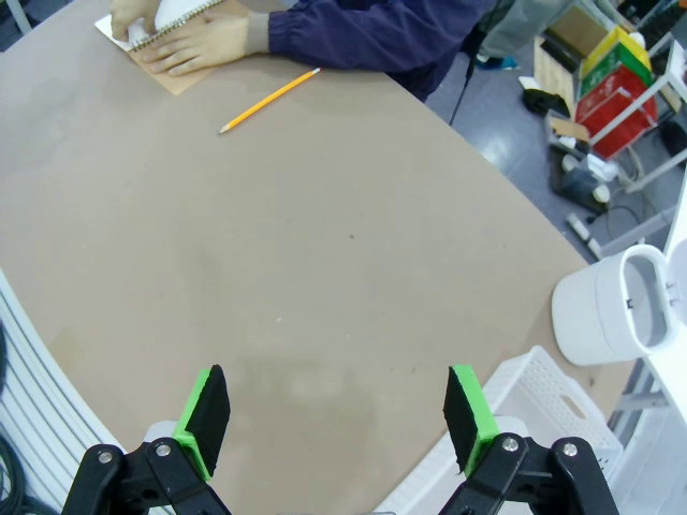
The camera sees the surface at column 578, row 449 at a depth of eight centimetres.
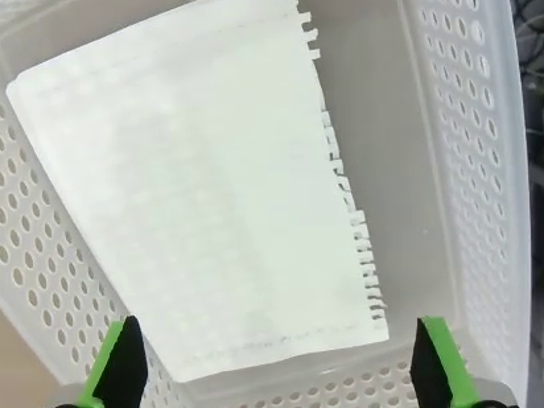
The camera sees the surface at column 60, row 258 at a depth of twenty-two centimetres.
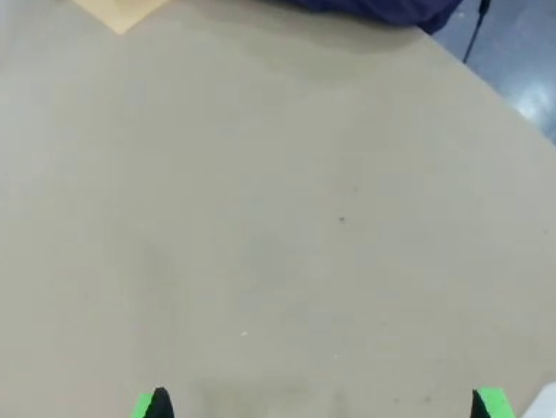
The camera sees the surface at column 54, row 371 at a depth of thirty-nine centimetres.
